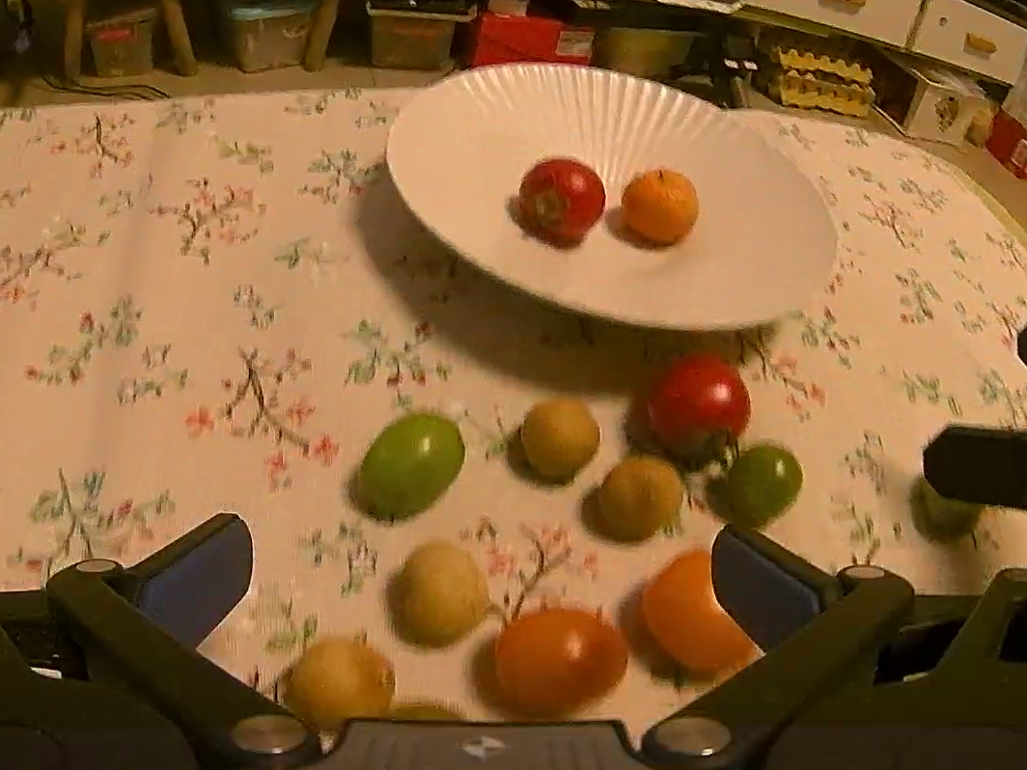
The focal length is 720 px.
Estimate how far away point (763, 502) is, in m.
0.23
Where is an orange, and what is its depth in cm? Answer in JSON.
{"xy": [659, 205], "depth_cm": 32.3}
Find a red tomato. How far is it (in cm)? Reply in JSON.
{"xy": [560, 200], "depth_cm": 30.5}
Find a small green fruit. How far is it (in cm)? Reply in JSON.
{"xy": [944, 516], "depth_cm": 23.6}
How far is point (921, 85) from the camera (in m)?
1.38
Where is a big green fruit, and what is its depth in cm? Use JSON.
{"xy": [410, 465], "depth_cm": 21.6}
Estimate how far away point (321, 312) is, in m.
0.28
